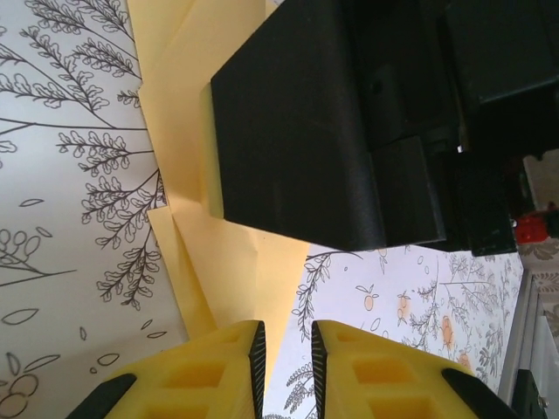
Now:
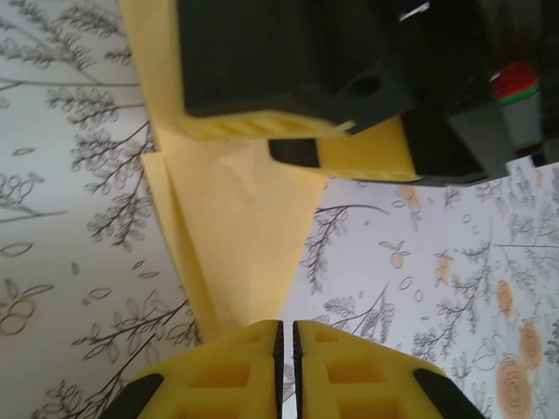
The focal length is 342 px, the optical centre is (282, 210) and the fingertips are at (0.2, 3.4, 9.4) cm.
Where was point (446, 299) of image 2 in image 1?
[405, 337]
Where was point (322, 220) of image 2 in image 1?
[310, 267]
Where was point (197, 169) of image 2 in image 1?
[204, 226]
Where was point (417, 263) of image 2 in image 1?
[384, 304]
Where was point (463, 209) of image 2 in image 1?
[418, 251]
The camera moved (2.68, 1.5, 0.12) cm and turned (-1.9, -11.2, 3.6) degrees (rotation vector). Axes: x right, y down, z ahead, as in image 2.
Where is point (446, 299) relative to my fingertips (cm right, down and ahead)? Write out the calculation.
Same point in image 1: (405, 337)
Lens distortion: small
With the camera's turn undone = (405, 337) rotated by (1.9, 11.2, -3.6) degrees = (494, 325)
Disparity in x = 494 - 446 = 48 px
Pixels from centre = 494 - 282 = 212 px
Depth = (focal length × move right - pixels from centre × move ahead) / disparity = (342 × 2.68 - 212 × 0.12) / 48 = (916.56 - 25.44) / 48 = 891.12 / 48 = 18.6 cm
Right of the camera = (x - centre x) × depth / focal length = (446 - 282) × 18.6 / 342 = 8.9 cm
Down from the camera = (y - centre y) × depth / focal length = (299 - 210) × 18.6 / 342 = 4.8 cm
From the fingertips = (right, down, depth) - fingertips = (8.9, 4.8, 18.6) - (0.2, 3.4, 9.4) = (8.7, 1.4, 9.2) cm
Between the fingers? no
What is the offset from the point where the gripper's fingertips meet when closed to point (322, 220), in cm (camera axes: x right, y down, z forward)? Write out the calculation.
Same point in image 1: (310, 267)
Lens distortion: small
With the camera's turn undone = (310, 267) rotated by (1.9, 11.2, -3.6) degrees = (382, 253)
Disparity in x = 382 - 322 = 60 px
Pixels from centre = 382 - 282 = 100 px
Depth = (focal length × move right - pixels from centre × move ahead) / disparity = (342 × 2.68 - 100 × 0.12) / 60 = (916.56 - 12) / 60 = 904.56 / 60 = 15.1 cm
Right of the camera = (x - centre x) × depth / focal length = (322 - 282) × 15.1 / 342 = 1.8 cm
Down from the camera = (y - centre y) × depth / focal length = (220 - 210) × 15.1 / 342 = 0.4 cm
From the fingertips = (right, down, depth) - fingertips = (1.8, 0.4, 15.1) - (0.2, 3.4, 9.4) = (1.6, -3.0, 5.7) cm
Between the fingers? no
